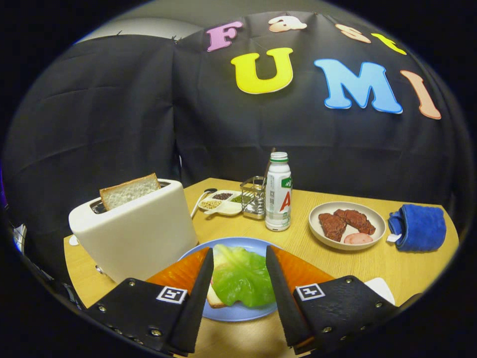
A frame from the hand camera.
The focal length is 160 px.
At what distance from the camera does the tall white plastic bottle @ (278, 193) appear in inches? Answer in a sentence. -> From where the picture was taken, the tall white plastic bottle @ (278, 193) is about 13.6 in away.
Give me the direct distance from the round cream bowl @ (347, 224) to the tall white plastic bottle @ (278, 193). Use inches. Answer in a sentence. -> The straight-line distance between the round cream bowl @ (347, 224) and the tall white plastic bottle @ (278, 193) is 8.1 in.
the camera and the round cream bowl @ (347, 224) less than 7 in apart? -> nope
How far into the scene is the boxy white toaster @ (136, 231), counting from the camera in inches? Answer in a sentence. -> In camera coordinates, the boxy white toaster @ (136, 231) has a depth of 7.6 in.
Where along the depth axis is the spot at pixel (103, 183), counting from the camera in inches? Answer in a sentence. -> The estimated depth of the spot at pixel (103, 183) from the camera is 24.3 in.
